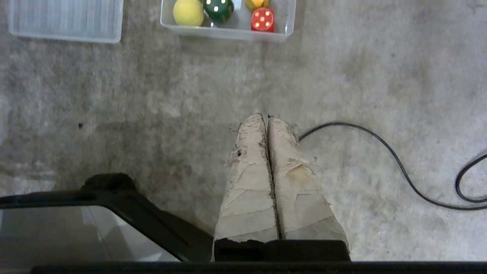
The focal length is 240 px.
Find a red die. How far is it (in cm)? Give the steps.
Location: (263, 24)
Edges: (251, 18), (274, 20)
Size in pixels = √((274 - 251)² + (20 - 18)²) = 23 px
True size ≈ 4.7 cm
Depth = focal length × true size / size in pixels = 240 × 4.7 / 23 = 49.0 cm
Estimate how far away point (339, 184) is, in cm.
55.0
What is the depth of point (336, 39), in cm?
53.5
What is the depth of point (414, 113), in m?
0.535
